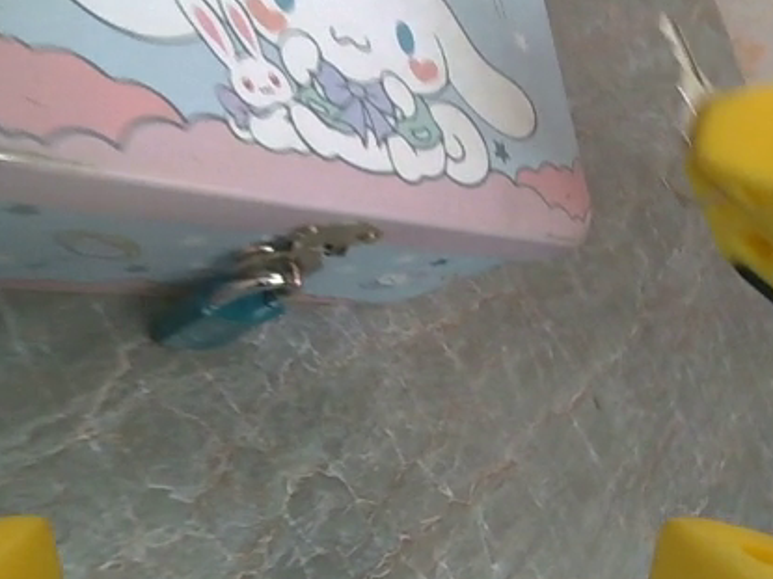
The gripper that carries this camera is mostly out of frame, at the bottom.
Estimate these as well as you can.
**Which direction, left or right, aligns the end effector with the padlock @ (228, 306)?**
I'm going with left.

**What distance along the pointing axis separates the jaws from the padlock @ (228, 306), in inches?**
About 3.2in along the axis.

